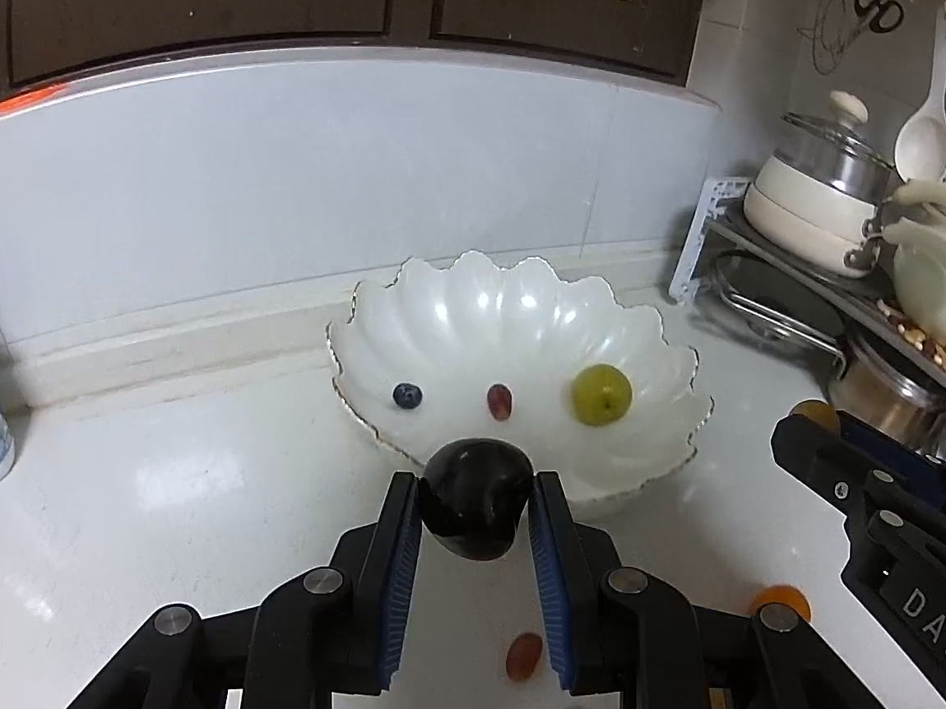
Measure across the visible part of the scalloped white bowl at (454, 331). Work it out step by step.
Physical size ≈ 27.0 cm
Edges: (347, 320), (696, 432)
Size in pixels = √((696 - 347)² + (432 - 320)²) = 367 px
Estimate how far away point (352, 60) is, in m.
0.32
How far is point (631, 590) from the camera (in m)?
0.07
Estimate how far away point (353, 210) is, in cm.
40.0
